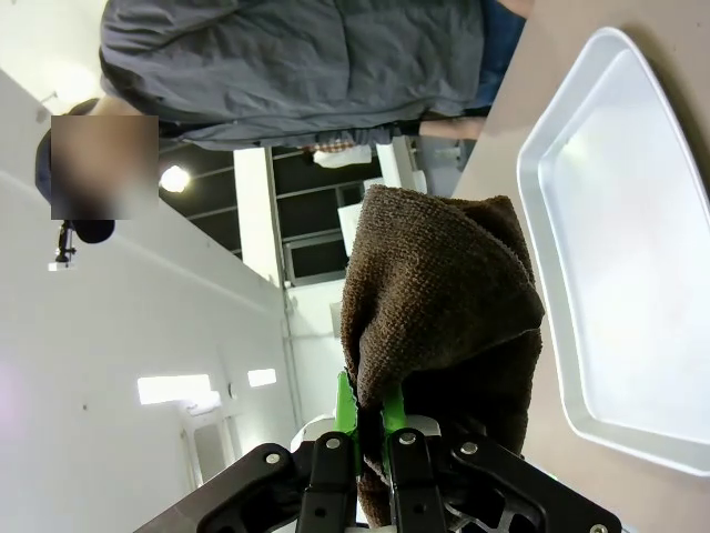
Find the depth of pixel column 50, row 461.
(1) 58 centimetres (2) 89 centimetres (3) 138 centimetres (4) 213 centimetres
3
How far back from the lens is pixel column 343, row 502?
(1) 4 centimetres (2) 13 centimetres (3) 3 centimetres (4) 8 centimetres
4
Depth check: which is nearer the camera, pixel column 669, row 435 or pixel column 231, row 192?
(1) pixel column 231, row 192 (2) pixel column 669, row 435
2
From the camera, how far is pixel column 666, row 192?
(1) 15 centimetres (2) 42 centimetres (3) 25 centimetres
3
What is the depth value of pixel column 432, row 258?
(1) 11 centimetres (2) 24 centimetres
1
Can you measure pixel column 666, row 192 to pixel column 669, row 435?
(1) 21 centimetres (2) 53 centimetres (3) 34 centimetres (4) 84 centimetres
1
